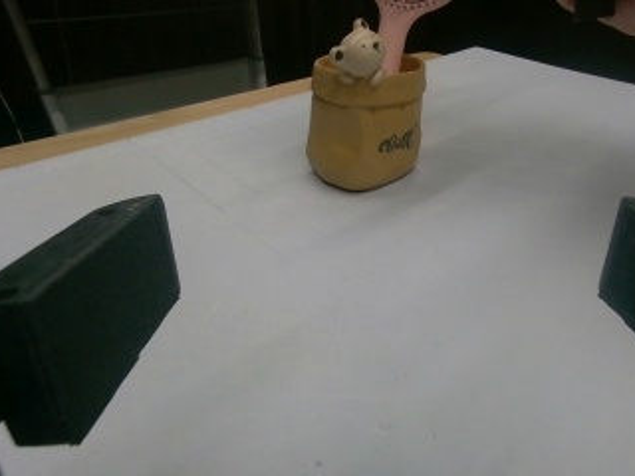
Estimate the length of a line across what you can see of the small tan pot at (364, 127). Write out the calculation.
True span ≈ 7.2 cm
Edge pixels: (359, 192), (369, 81)
Span in pixels = sqrt((369 - 359)^2 + (192 - 81)^2) = 111 px
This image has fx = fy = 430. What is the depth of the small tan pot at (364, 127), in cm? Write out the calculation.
Depth = focal length * true span / span in pixels = 430 * 7.2 / 111 = 27.9 cm
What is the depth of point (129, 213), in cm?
7.6
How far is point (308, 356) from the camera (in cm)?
18.4
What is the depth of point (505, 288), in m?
0.225
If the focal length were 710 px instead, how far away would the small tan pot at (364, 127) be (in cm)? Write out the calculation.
Depth = focal length * true span / span in pixels = 710 * 7.2 / 111 = 46.1 cm
